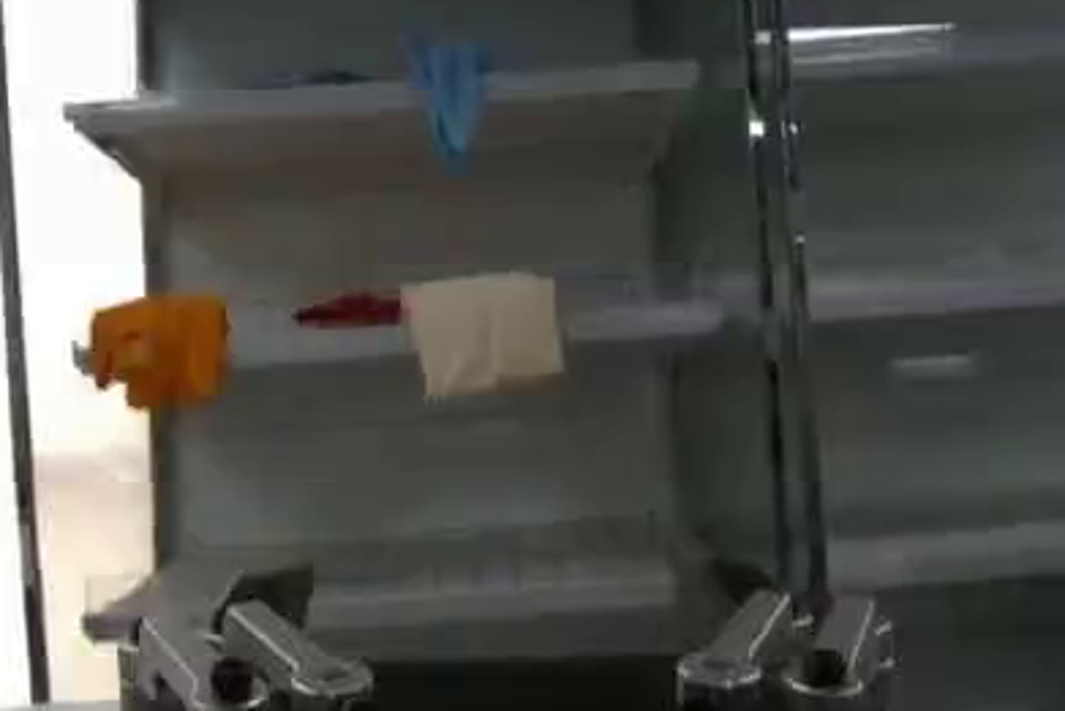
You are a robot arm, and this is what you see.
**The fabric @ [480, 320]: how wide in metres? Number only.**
0.2

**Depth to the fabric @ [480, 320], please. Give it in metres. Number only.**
1.2

